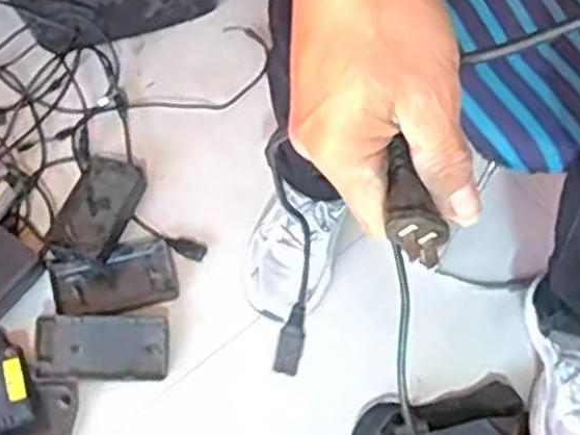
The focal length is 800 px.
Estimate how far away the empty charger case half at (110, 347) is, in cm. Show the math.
Edge pixels: (35, 347), (169, 347)
Physical span ≈ 17.0 cm
Span in the image = 169 - 35 = 134 px
Depth = focal length × physical span / span in the image = 800 × 17.0 / 134 = 101.5 cm
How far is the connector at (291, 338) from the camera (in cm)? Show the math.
Edge pixels: (299, 301), (285, 374)
Physical span ≈ 6.8 cm
Span in the image = √((299 - 285)² + (374 - 301)²) = 74 px
Depth = focal length × physical span / span in the image = 800 × 6.8 / 74 = 73.5 cm
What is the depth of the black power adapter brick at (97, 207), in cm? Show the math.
Edge pixels: (126, 160), (75, 252)
Physical span ≈ 14.6 cm
Span in the image = √((126 - 75)² + (252 - 160)²) = 105 px
Depth = focal length × physical span / span in the image = 800 × 14.6 / 105 = 111.2 cm
